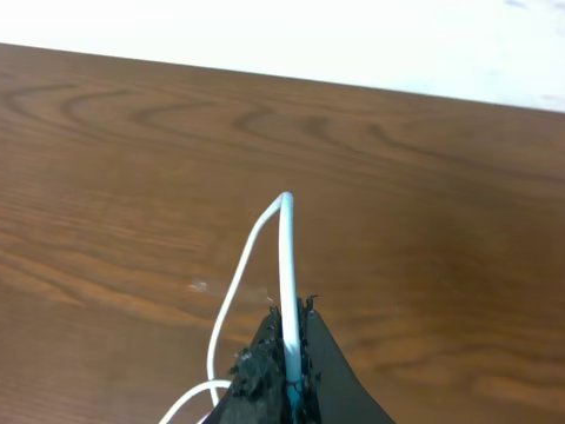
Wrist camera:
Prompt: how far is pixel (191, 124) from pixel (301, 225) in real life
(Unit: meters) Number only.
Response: 0.202

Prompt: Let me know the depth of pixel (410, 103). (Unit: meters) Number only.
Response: 0.494

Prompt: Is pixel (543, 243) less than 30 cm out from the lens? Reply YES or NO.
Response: NO

